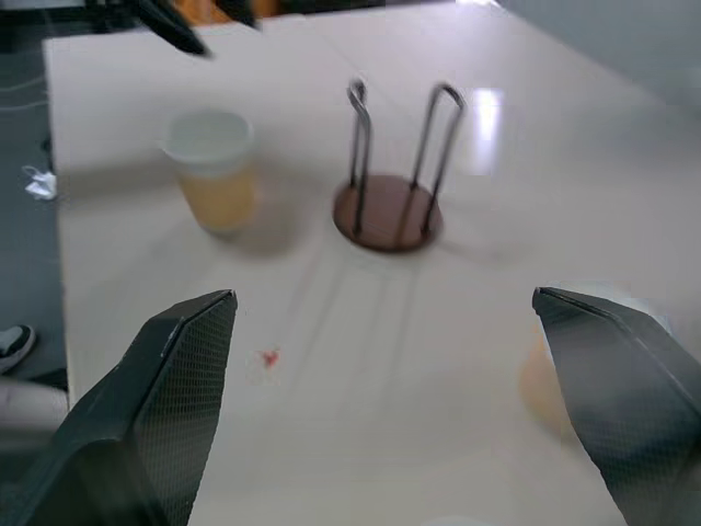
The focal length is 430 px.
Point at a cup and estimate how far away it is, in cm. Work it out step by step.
Position in the image: (217, 189)
Edge pixels: (177, 172), (253, 170)
Size in the image = sqrt((253 - 177)**2 + (172 - 170)**2) = 76 px
Real size ~ 5.8 cm
Depth = focal length * real size / size in the image = 430 * 5.8 / 76 = 32.8 cm
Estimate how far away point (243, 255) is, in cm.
37.3
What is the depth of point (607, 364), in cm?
7.6
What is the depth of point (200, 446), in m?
0.078
